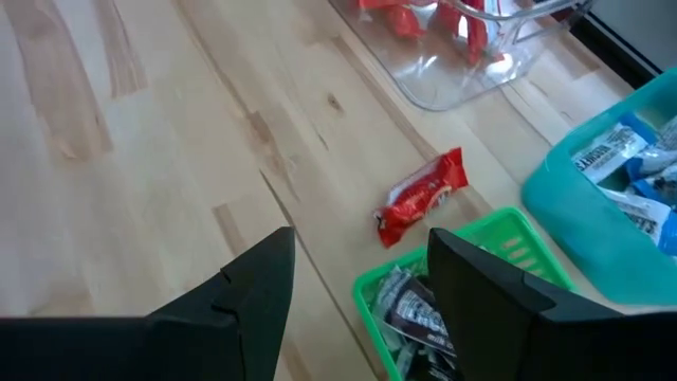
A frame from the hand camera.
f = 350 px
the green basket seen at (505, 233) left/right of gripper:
right
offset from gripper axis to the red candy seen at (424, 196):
right: 5.1 cm and down: 3.5 cm
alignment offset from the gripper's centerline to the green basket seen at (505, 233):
right: 9.2 cm and down: 4.5 cm
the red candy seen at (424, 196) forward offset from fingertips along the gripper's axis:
13.1 cm
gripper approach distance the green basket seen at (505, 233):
9.3 cm
